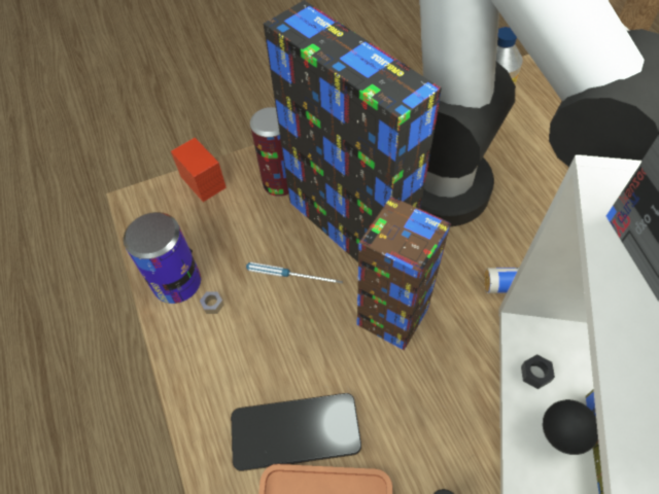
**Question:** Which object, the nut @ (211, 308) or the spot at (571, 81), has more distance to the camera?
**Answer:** the nut @ (211, 308)

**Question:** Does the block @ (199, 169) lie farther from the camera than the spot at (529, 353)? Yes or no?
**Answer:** yes

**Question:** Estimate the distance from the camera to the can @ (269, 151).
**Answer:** 29.4 inches

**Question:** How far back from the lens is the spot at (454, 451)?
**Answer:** 24.8 inches

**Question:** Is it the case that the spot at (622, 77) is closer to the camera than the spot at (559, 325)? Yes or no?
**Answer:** yes

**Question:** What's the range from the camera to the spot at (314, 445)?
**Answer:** 24.8 inches

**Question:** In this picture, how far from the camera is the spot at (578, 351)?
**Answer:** 26.6 inches

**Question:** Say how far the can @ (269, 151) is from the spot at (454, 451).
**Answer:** 17.1 inches

